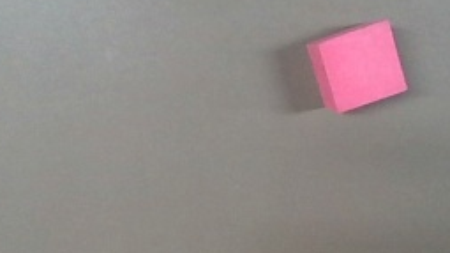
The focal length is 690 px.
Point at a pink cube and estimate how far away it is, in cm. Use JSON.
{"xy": [359, 68], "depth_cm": 55.1}
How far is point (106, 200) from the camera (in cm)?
63.2
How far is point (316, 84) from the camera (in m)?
0.61
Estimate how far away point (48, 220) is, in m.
0.64
